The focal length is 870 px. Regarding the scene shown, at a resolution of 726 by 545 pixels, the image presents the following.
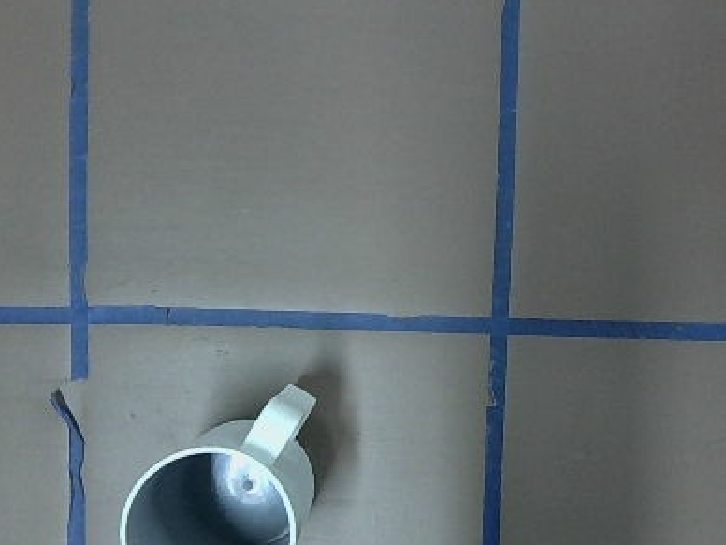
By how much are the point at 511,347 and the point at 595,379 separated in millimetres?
52

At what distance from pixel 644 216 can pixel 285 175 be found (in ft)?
0.672

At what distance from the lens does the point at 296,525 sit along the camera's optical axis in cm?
41.6

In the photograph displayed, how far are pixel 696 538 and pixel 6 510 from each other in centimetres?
40.3

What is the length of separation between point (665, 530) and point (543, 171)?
0.721 feet

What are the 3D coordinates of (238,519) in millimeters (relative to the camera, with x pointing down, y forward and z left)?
(143, 499, 72)

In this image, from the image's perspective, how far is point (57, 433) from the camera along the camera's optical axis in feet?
1.667

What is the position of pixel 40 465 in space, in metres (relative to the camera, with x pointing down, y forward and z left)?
(0.112, 0.509, 0.188)

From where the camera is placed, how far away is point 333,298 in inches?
19.58

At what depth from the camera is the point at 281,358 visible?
50.0cm

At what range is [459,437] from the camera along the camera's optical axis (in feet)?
1.619

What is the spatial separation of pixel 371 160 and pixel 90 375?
0.204m

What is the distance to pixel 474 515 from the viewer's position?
49.4cm

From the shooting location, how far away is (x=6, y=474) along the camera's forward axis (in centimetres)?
51.0

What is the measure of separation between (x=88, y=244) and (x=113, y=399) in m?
0.090

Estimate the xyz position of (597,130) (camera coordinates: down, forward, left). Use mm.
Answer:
(-80, 486, -132)

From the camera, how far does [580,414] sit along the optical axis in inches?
19.26

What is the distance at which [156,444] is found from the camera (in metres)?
0.505
